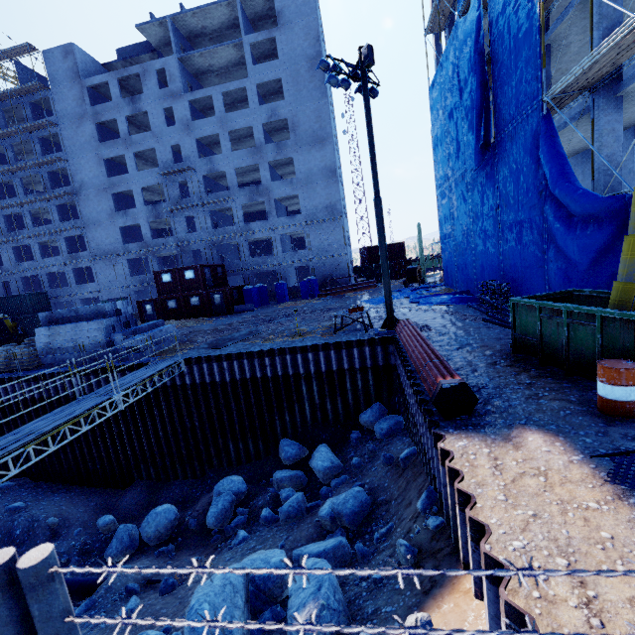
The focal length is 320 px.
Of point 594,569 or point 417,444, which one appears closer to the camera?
point 594,569

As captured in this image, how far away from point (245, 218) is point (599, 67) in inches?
1600

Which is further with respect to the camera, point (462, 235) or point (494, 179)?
point (462, 235)

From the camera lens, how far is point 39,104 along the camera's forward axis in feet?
131

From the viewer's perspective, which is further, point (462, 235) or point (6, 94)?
point (6, 94)

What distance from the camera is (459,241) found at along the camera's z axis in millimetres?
22359

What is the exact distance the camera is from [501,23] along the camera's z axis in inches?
527

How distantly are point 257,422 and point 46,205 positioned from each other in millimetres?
44717

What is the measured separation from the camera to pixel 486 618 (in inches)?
144

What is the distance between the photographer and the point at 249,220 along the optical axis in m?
45.2

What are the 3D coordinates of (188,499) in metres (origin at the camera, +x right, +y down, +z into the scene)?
(-6.06, 8.53, 14.87)

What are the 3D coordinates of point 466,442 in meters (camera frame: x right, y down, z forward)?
(2.58, 2.15, 5.48)

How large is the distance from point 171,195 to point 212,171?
236 inches

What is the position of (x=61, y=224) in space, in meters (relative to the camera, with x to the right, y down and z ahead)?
(-32.64, -11.81, 40.41)

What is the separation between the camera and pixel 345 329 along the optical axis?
625 inches

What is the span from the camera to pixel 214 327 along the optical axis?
23.5 meters

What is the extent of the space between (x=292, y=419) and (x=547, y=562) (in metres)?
12.2

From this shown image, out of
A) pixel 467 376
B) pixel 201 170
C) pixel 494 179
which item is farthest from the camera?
pixel 201 170

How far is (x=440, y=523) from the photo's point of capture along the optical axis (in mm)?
5766

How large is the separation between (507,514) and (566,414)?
2945 mm

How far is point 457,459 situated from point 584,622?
2.38 metres

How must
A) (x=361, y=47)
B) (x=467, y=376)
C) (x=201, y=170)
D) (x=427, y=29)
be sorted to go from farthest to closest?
1. (x=201, y=170)
2. (x=427, y=29)
3. (x=361, y=47)
4. (x=467, y=376)

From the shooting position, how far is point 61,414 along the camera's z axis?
962cm
